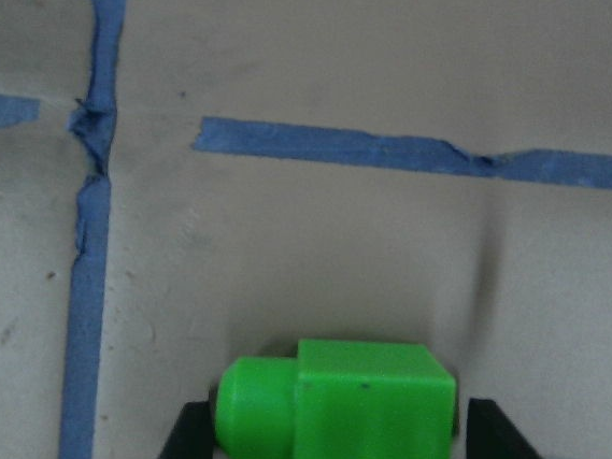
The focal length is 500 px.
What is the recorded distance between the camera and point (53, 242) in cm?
14.8

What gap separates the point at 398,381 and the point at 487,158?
0.236 feet

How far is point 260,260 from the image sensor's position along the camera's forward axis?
150 millimetres

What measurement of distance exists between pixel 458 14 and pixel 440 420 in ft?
0.367

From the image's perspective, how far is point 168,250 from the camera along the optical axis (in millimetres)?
149

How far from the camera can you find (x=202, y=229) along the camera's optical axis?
14.8 centimetres

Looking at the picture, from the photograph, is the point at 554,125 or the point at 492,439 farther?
the point at 554,125

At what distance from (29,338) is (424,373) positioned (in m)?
0.116

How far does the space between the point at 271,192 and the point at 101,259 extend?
0.178 feet

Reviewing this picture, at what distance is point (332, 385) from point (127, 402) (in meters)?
0.072

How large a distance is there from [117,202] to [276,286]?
0.053 m

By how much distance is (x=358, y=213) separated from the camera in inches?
5.87

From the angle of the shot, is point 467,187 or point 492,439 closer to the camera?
point 492,439

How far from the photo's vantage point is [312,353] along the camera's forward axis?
136mm

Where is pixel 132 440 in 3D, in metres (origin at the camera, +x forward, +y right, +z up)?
(0.152, -0.053, -0.065)

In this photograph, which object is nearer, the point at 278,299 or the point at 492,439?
the point at 492,439

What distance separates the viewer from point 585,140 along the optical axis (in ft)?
0.490

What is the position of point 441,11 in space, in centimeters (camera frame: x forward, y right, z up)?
(14.6, 3.9, 6.3)

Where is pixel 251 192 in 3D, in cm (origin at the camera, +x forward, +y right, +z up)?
(14.8, -1.6, 1.1)

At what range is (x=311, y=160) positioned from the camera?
0.148m

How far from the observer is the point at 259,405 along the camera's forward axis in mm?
123
